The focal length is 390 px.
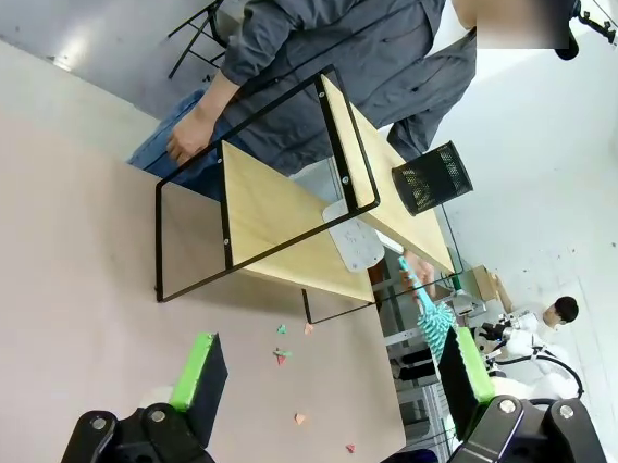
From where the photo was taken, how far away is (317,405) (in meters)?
0.766

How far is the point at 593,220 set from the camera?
2807 mm

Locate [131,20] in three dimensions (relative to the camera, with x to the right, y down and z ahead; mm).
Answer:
(-1079, -1299, 2004)

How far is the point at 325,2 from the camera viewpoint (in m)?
0.564

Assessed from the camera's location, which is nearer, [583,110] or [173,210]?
[173,210]

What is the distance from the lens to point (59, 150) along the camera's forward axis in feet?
1.588

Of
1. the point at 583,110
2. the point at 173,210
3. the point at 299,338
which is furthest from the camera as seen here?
the point at 583,110

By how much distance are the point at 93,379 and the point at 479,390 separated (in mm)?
466

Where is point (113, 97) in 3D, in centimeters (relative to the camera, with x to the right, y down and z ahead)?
(-96.6, -67.0, 171.9)

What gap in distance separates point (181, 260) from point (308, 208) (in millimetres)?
241

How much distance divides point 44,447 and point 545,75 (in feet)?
9.210

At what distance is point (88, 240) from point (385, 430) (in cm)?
87.4

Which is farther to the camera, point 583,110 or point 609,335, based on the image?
point 609,335

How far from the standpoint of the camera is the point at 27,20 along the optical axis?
52.83 inches

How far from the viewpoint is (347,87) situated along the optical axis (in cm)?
69.0

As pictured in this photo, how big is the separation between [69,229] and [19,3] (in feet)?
5.787

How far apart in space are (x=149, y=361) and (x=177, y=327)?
79 millimetres

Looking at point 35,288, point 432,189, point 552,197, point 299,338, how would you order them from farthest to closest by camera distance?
point 552,197
point 299,338
point 432,189
point 35,288

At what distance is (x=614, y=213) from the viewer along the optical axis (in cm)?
269.6

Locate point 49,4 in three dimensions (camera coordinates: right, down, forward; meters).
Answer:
(-1.330, -1.179, 1.479)

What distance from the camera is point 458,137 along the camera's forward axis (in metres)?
2.686

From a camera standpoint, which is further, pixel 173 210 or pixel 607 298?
pixel 607 298

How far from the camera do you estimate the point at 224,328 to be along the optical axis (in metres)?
0.645
